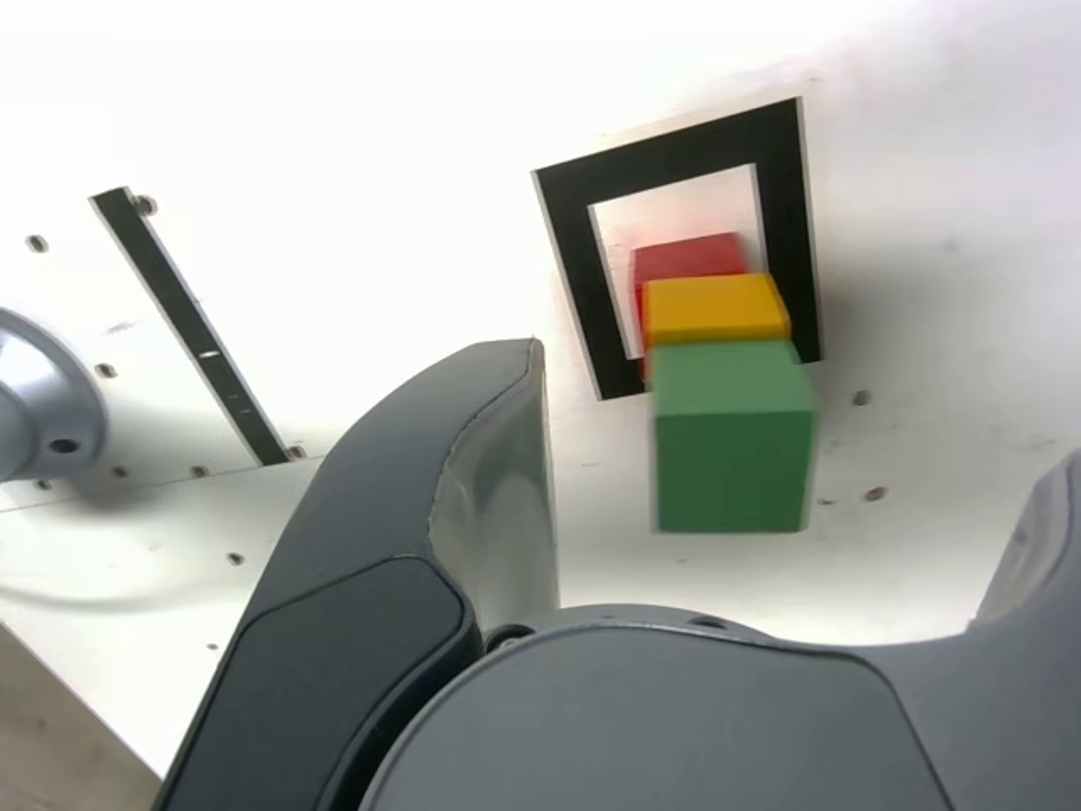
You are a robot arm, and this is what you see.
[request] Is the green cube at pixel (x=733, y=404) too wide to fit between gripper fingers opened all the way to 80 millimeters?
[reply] no
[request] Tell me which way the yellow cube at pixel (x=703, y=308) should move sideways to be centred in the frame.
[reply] left
